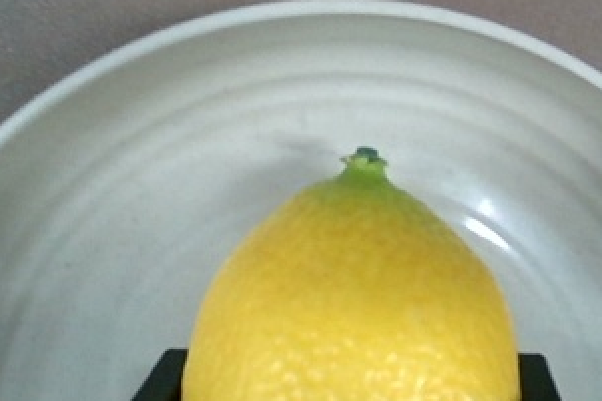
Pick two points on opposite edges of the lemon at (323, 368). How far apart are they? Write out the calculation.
Real size ≈ 5.6 cm
Edges: (186, 368), (517, 368)
Size in the image = 517 − 186 = 331 px
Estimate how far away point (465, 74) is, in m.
0.161
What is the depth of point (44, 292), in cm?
15.9
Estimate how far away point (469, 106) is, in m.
0.164
